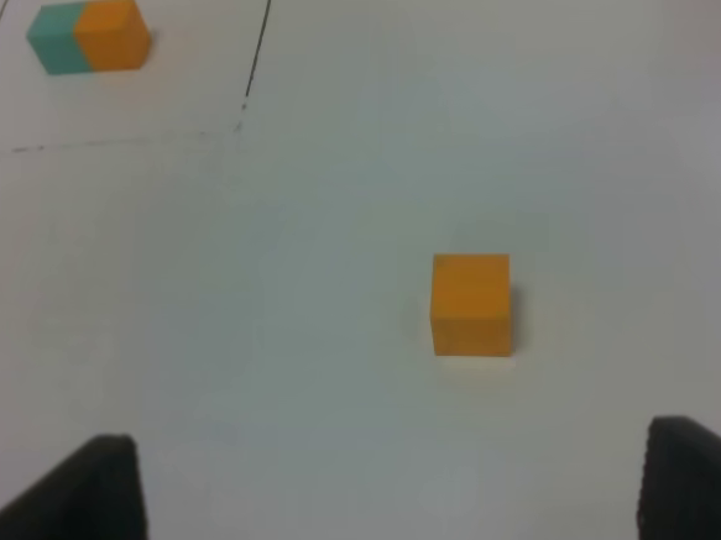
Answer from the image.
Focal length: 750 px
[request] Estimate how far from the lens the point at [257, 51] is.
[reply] around 0.599 m
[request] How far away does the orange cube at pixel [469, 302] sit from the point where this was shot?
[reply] around 0.378 m
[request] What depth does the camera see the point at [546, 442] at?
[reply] around 0.363 m
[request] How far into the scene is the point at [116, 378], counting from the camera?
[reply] around 0.420 m
